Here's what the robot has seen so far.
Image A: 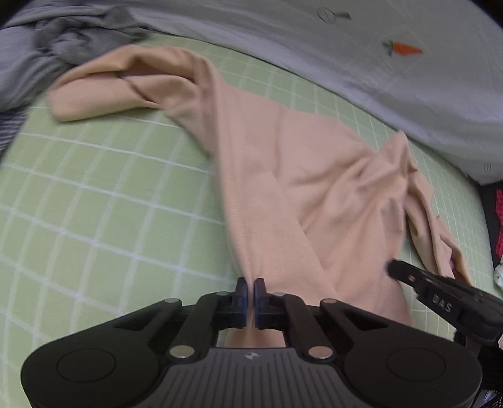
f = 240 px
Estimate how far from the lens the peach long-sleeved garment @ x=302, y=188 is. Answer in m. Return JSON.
{"estimate_m": 0.217}
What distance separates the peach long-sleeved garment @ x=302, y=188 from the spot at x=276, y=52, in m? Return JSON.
{"estimate_m": 0.287}
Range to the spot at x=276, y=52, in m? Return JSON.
{"estimate_m": 0.320}
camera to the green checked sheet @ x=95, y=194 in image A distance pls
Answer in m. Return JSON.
{"estimate_m": 0.175}
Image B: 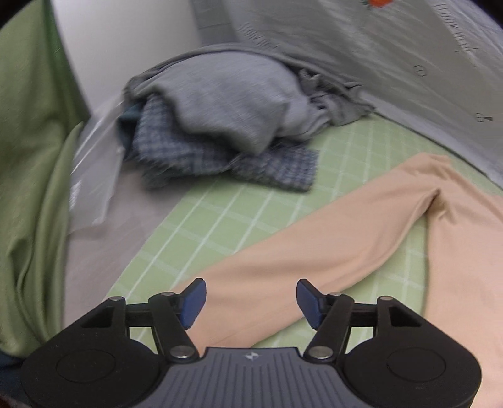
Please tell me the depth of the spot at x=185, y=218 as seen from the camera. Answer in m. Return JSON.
{"estimate_m": 0.277}
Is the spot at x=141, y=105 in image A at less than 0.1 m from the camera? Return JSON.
{"estimate": false}
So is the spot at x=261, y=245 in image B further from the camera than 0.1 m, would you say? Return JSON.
{"estimate": true}
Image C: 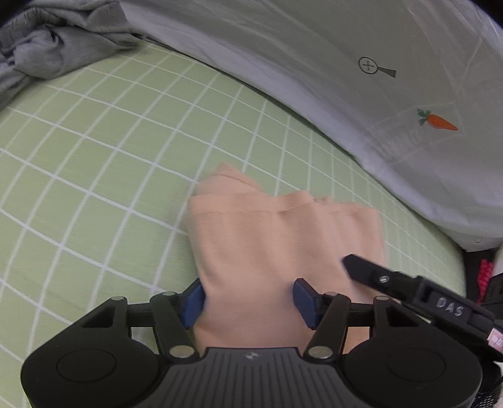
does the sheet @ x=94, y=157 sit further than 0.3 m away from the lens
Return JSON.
{"estimate": false}
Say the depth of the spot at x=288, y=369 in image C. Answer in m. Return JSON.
{"estimate_m": 0.053}
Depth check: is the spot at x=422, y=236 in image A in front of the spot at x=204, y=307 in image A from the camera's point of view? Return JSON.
{"estimate": false}
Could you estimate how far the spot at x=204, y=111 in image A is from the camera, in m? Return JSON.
{"estimate_m": 0.215}
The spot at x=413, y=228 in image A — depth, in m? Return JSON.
{"estimate_m": 0.255}
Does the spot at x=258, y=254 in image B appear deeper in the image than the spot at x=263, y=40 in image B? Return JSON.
{"estimate": false}
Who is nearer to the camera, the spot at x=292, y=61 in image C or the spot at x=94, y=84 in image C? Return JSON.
{"estimate": "spot at x=94, y=84 in image C"}
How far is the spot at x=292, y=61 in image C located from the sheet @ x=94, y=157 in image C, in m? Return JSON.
{"estimate_m": 0.271}
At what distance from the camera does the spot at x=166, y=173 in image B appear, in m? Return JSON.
{"estimate_m": 0.286}
